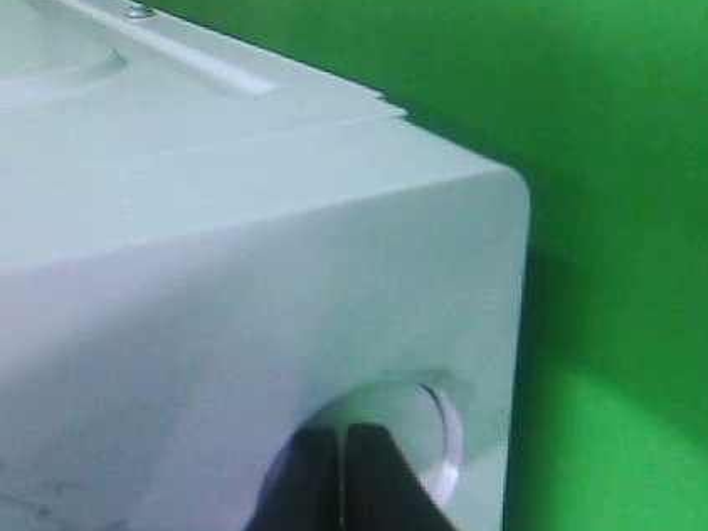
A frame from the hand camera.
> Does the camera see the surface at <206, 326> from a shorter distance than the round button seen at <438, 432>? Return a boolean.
true
